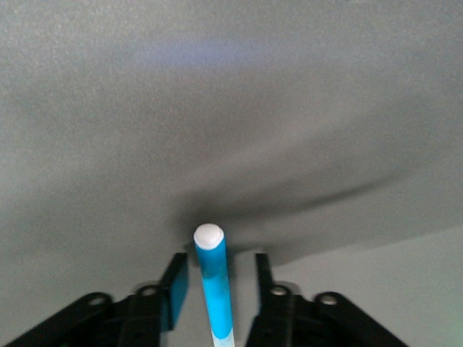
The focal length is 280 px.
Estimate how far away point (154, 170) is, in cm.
12.8
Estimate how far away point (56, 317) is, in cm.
10.1
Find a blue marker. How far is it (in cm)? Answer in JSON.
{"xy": [210, 240], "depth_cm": 13.6}
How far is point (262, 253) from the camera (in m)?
0.160
